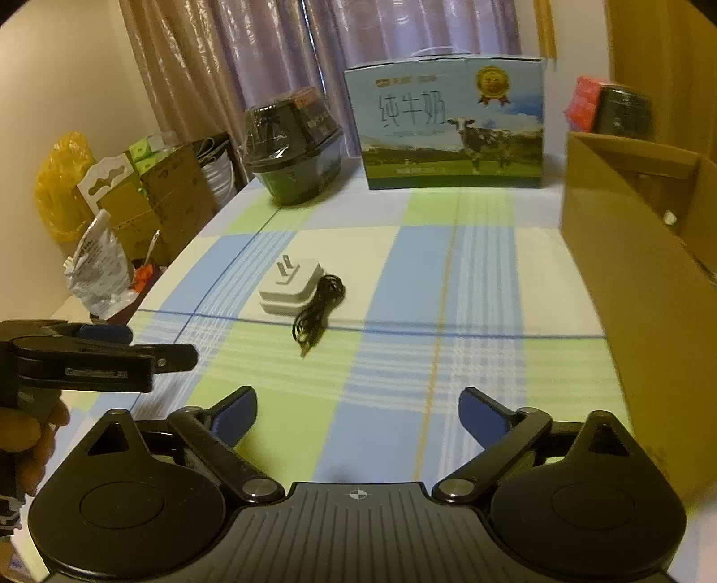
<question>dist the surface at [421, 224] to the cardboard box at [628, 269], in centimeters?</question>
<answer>26.9 centimeters</answer>
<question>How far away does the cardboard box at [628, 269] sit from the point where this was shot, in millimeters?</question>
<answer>189 millimeters</answer>
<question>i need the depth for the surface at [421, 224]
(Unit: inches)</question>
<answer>16.4 inches</answer>
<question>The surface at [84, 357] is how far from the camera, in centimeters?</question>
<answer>12.2 centimeters</answer>
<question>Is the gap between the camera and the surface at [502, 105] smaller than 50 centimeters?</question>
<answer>yes</answer>
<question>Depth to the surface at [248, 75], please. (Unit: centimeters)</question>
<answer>119.3 centimeters</answer>
